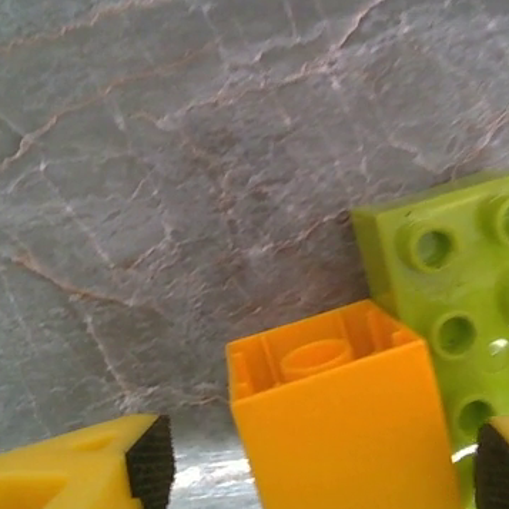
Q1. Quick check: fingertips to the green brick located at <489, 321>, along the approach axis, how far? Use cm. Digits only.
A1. 1.7

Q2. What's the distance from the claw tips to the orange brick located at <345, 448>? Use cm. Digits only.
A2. 0.8

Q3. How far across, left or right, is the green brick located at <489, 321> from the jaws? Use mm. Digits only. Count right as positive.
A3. +30

